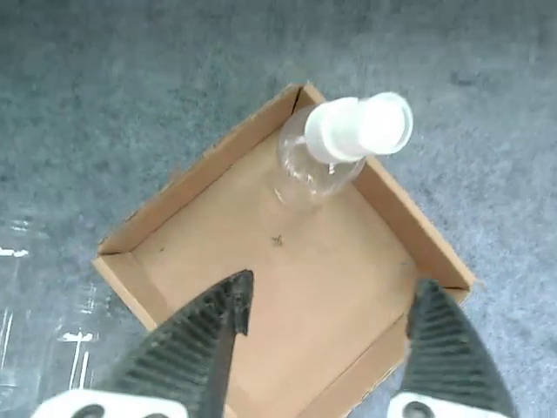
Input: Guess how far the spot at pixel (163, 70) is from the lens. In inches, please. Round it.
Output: I'd say 10 inches.
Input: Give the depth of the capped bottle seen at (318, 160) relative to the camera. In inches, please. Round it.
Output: I'd say 6 inches.
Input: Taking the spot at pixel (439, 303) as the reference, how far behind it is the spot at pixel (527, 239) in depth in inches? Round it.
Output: By about 6 inches.
